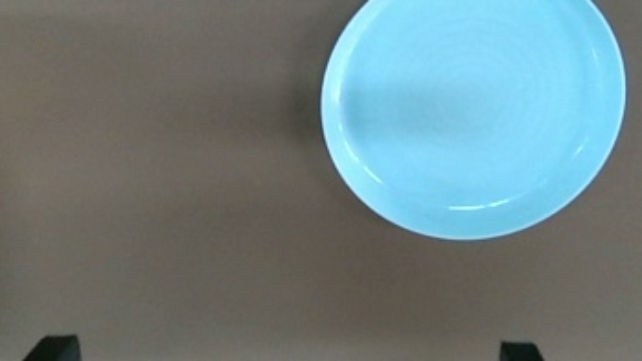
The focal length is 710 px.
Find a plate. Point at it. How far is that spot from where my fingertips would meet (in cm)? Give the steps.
Where the fingertips would meet: at (296, 358), depth: about 16.4 cm
Plate: at (475, 78), depth: about 44.0 cm
Ahead = object depth - fingertip depth = 44.0 - 16.4 = 27.6 cm
Right of the fingertips: about 9.3 cm
Down from the fingertips: about -7.2 cm
Straight-line distance = sqrt(ahead^2 + right^2 + down^2) = sqrt(27.6^2 + 9.3^2 + (-7.2)^2) = 30.0 cm
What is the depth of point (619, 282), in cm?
49.7
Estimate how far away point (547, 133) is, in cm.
45.2
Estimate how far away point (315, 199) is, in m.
0.475
